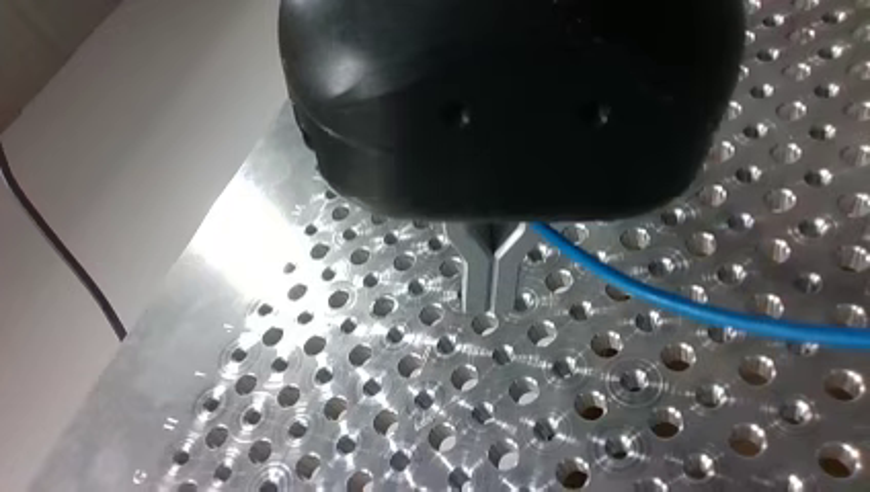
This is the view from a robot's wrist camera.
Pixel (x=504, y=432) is 0.0 cm above the tabletop.
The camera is 17.4 cm above the tabletop.
